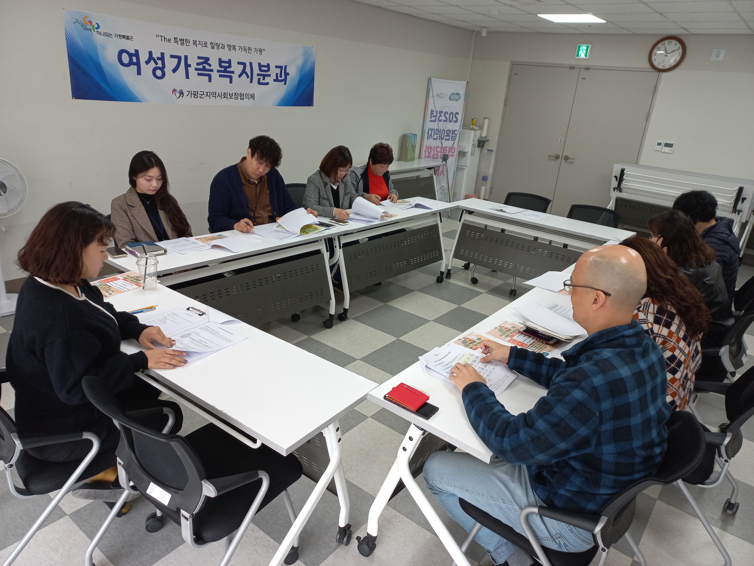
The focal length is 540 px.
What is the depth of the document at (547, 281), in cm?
303.2
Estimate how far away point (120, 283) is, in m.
2.480
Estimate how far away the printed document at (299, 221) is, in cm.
364.2
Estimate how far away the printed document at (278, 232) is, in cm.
346.9
